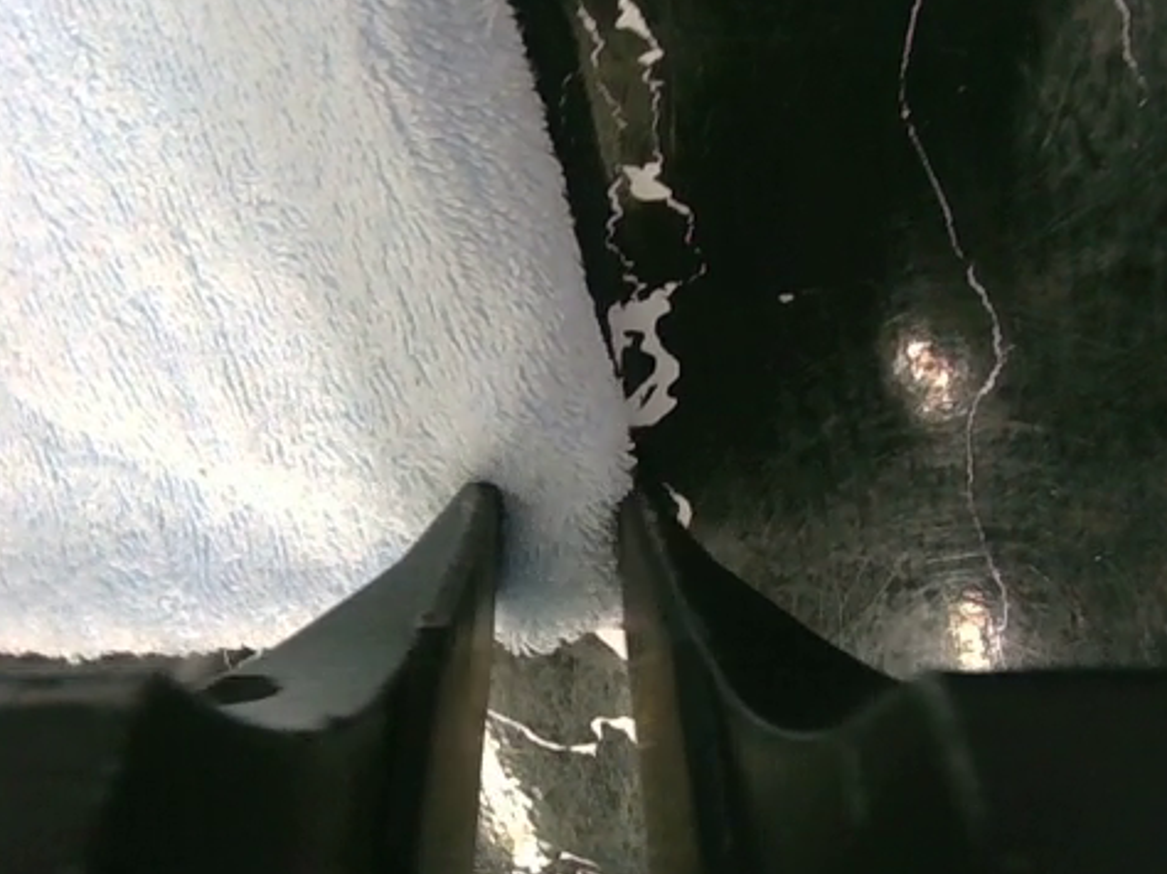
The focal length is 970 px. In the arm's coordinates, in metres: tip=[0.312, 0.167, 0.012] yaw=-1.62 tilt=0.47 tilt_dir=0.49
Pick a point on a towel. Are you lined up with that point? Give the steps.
Towel: pixel (178, 262)
Spot straight below the gripper: (557, 510)
Error right in the image ≈ -0.051 m
Error up in the image ≈ 0.041 m
Image right, in the arm's axes = (cos(yaw), sin(yaw)) = (cos(-1.62), sin(-1.62)) = (-0.049, -0.999)
Image up, in the arm's axes = (-sin(yaw), cos(yaw)) = (0.999, -0.049)
Move = error right · image right + error up · image up = -0.051 · (-0.049, -0.999) + 0.041 · (0.999, -0.049) = (0.043, 0.049) m
Goal = tip + move = (0.312, 0.167) + (0.043, 0.049) = (0.355, 0.216) m
Length of the move = √(0.043² + 0.049²) = 0.065 m
Lined up (within 0.02 m)? 0.065 ≥ 0.02, so no
